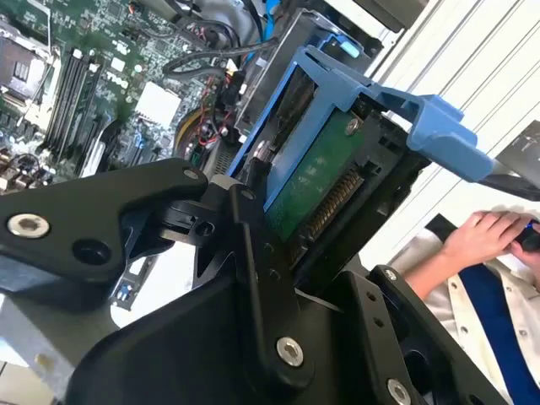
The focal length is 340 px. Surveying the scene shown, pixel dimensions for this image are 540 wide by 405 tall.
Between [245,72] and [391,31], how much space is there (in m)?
0.15

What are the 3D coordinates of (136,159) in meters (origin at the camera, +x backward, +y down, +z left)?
(-0.458, -0.057, 0.182)

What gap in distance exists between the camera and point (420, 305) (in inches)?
4.30

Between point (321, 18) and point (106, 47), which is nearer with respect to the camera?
point (321, 18)

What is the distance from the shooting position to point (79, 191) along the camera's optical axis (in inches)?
3.08

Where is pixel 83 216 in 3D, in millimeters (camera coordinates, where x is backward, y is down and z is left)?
(-73, 3, 41)

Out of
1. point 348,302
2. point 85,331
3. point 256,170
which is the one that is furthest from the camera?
point 256,170

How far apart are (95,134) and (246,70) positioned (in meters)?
0.22

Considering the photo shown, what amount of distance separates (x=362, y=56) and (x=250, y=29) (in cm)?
17.5

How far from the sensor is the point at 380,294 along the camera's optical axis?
3.99 inches

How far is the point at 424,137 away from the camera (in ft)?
0.27

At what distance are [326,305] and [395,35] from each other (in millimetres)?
232

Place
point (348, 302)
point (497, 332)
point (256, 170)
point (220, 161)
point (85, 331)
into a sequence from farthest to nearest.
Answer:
point (497, 332)
point (220, 161)
point (256, 170)
point (348, 302)
point (85, 331)

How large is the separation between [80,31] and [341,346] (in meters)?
0.44

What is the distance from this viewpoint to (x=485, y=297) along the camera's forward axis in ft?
2.30

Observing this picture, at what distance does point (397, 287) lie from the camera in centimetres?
11.2

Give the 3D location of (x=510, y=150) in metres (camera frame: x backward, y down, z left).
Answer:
(-0.497, -0.076, -0.363)

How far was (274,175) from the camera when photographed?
0.14m

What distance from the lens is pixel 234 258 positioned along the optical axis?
92 millimetres

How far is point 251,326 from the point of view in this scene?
2.68 inches

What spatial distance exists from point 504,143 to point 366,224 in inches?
19.53

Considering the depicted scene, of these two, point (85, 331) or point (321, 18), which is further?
point (321, 18)

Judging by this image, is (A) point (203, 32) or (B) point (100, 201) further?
(A) point (203, 32)
